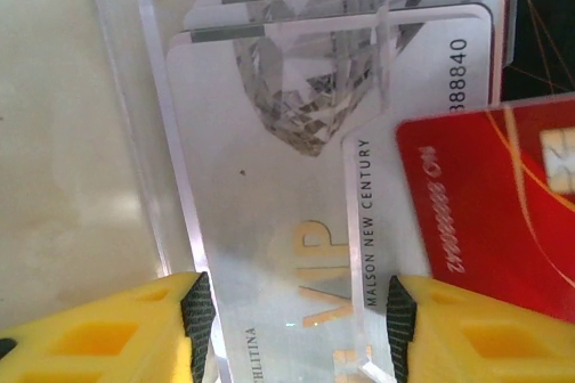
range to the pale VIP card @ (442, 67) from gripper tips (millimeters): 54
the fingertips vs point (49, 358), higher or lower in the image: higher
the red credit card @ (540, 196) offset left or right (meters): 0.042 to the right
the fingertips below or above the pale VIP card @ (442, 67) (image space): below
